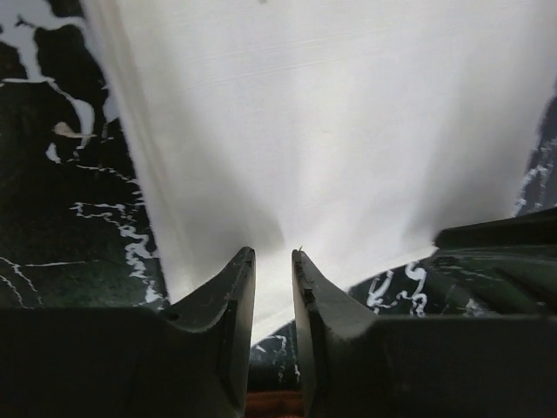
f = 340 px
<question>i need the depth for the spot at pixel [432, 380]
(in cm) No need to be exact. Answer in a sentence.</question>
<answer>Measured from the camera, the spot at pixel [432, 380] is 3 centimetres away.</answer>
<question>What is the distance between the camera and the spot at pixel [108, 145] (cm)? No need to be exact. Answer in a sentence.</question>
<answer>The spot at pixel [108, 145] appears at a camera distance of 11 centimetres.</answer>
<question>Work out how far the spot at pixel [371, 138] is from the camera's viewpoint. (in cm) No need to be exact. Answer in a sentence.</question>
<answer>The range from the camera to the spot at pixel [371, 138] is 17 centimetres.</answer>
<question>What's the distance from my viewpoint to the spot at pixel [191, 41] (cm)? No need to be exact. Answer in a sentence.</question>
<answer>Measured from the camera, the spot at pixel [191, 41] is 11 centimetres away.</answer>
